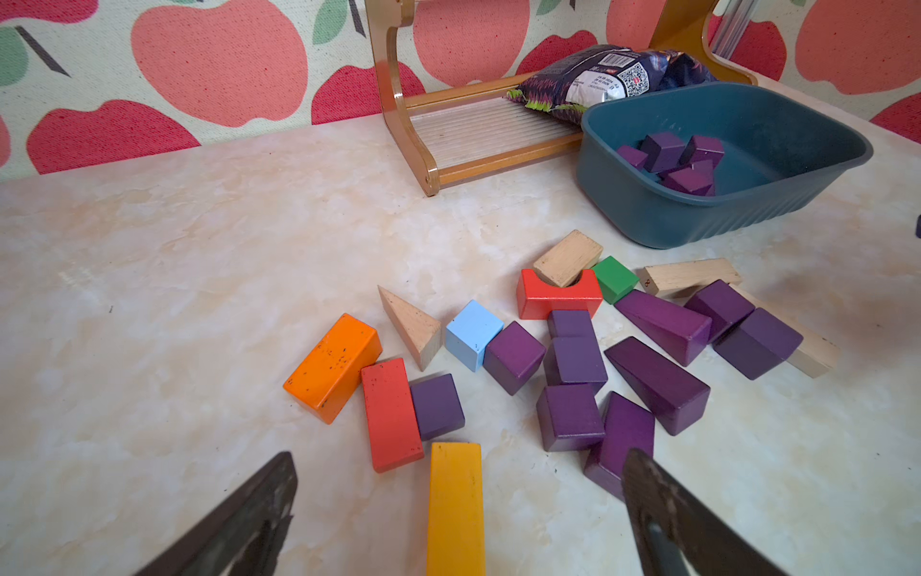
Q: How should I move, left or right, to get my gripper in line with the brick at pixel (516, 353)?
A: right
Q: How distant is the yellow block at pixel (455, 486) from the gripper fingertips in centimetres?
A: 9.8
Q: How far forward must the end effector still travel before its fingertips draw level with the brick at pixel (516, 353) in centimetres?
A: 10.6
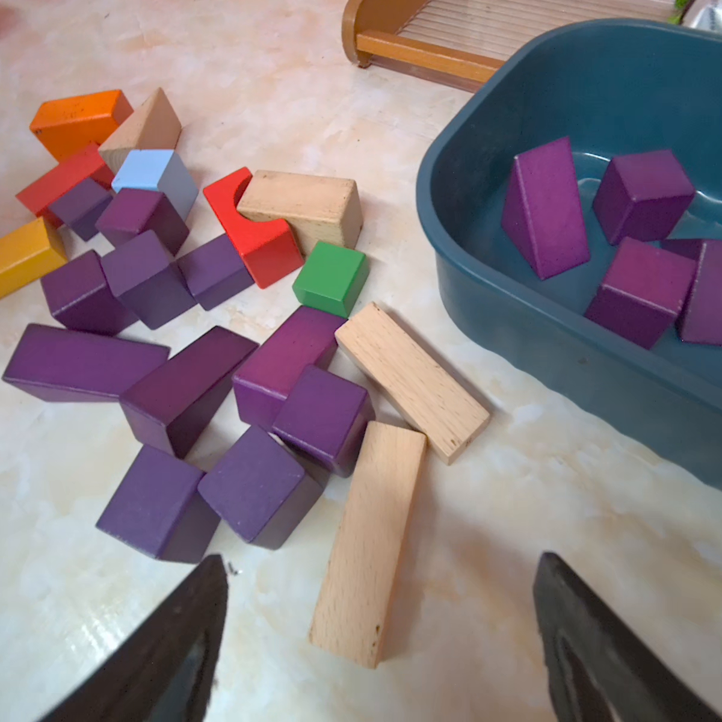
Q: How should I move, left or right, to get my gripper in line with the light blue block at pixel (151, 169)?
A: left
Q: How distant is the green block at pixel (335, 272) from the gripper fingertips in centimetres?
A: 14.2
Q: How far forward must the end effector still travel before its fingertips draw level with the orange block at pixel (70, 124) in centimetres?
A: 24.2
